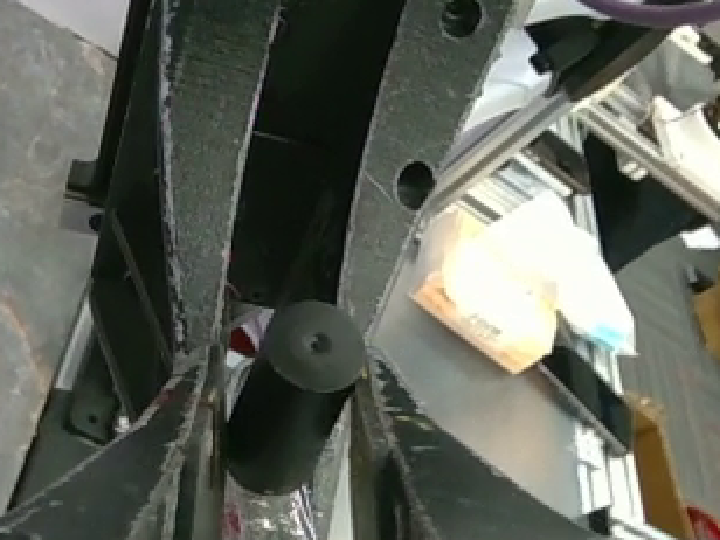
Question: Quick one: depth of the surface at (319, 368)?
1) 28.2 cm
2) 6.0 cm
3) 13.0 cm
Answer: 3

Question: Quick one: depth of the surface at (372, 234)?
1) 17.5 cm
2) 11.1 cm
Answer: 1

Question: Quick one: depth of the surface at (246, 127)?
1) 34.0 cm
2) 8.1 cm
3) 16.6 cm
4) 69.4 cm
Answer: 3

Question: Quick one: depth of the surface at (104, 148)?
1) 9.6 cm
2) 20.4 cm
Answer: 2

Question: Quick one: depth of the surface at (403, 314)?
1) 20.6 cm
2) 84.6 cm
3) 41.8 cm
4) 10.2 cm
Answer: 2

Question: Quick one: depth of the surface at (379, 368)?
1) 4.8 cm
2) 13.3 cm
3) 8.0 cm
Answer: 2

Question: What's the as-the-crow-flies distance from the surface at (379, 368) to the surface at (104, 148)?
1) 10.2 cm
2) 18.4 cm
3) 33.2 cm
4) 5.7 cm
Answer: 1

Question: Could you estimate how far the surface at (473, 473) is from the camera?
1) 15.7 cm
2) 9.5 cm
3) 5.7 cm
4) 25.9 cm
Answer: 2

